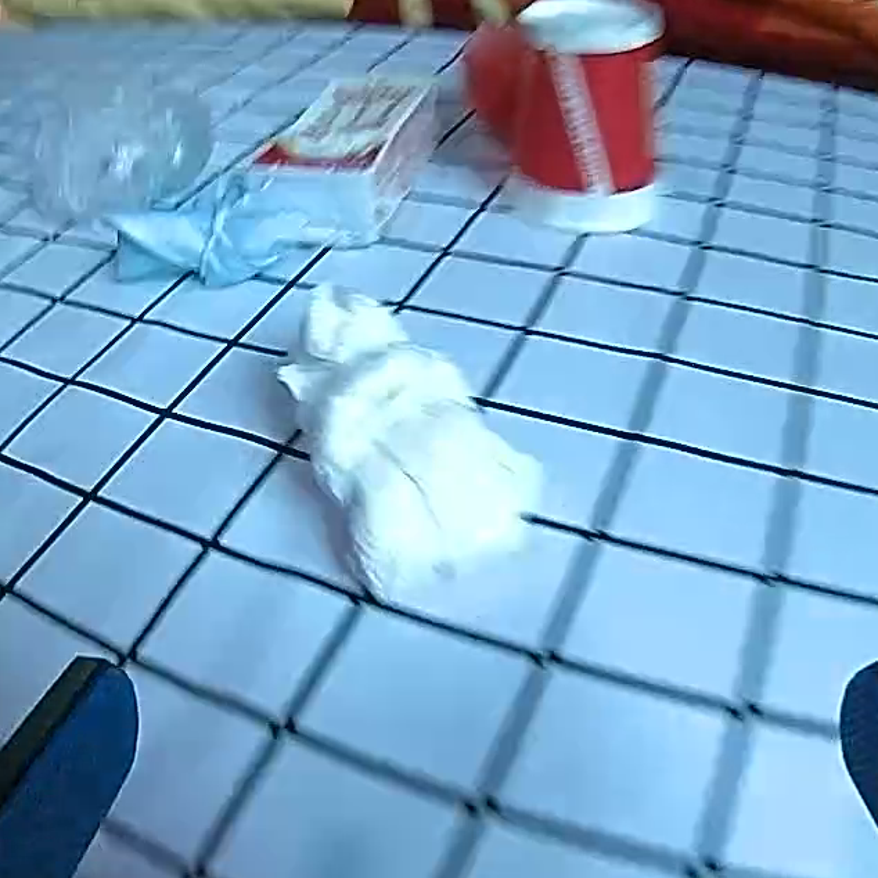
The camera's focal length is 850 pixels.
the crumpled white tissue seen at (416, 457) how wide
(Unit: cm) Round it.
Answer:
about 4 cm
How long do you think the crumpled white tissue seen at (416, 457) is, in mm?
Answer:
about 76 mm
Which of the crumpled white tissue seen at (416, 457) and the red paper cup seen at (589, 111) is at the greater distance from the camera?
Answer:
the red paper cup
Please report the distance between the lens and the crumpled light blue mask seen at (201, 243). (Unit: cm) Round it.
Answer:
about 29 cm
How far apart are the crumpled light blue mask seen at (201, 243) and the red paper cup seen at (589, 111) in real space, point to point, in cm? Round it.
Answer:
about 15 cm
